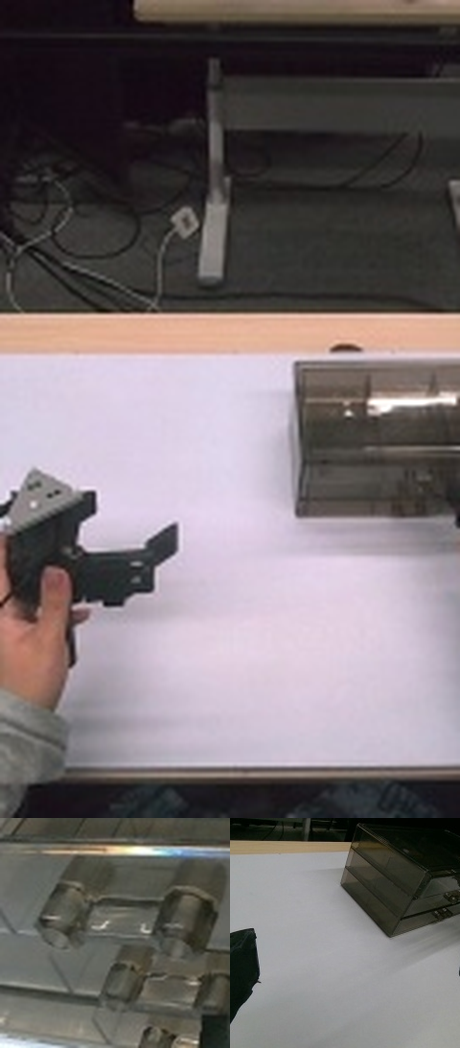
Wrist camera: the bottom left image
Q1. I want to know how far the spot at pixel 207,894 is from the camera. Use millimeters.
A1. ~86 millimeters

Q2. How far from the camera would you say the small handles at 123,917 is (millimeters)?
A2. ~100 millimeters

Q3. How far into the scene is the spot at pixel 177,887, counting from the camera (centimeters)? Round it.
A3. ~9 centimeters

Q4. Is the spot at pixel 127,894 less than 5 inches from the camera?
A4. Yes

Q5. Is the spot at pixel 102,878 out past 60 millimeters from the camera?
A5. Yes

